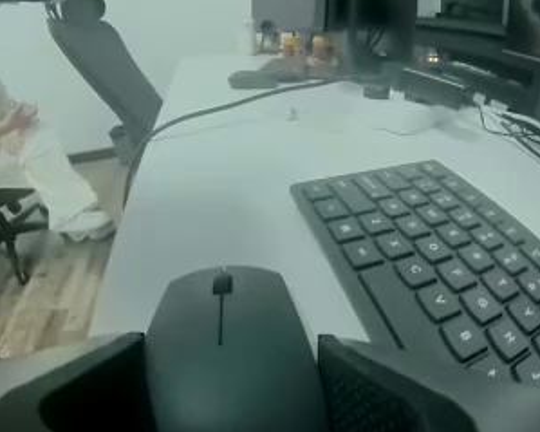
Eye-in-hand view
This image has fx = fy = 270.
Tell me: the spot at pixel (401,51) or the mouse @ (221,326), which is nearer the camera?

The mouse @ (221,326).

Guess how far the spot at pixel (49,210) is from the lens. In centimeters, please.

Roughly 84 cm.

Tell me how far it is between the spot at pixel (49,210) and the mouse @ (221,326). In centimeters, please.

Roughly 111 cm.

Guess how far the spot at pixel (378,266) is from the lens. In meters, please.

Roughly 0.13 m.

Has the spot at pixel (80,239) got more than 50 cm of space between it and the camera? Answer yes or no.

Yes.

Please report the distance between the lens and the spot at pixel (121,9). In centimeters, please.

Roughly 142 cm.

